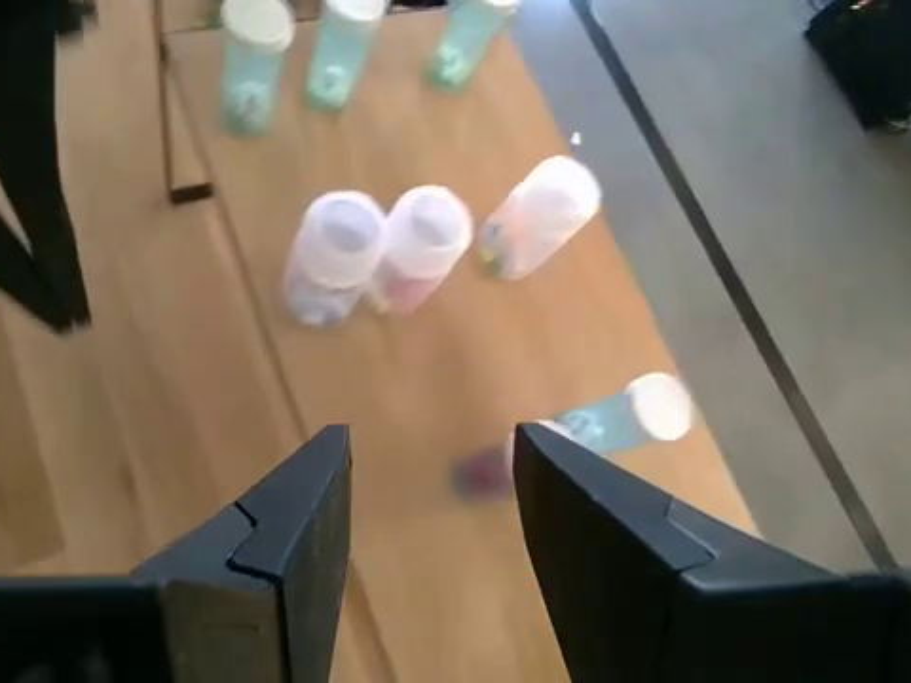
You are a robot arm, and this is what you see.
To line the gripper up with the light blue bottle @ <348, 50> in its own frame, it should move 2.7 cm left and 8.2 cm up.
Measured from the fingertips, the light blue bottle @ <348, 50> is 22.0 cm away.
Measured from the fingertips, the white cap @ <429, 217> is 13.9 cm away.
